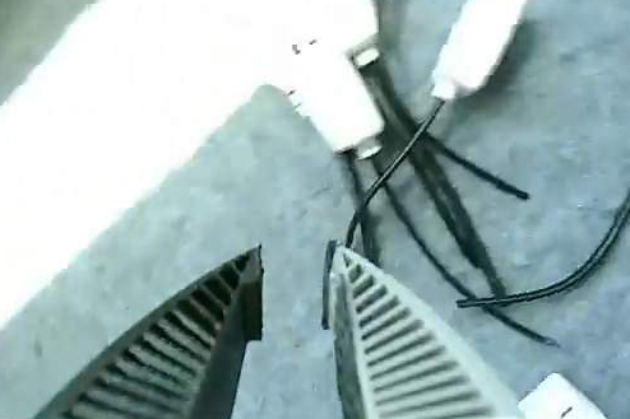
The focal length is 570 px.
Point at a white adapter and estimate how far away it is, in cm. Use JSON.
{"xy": [482, 35], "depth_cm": 24.8}
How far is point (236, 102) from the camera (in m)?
0.292
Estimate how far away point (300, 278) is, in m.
0.289
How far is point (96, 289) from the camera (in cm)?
31.1
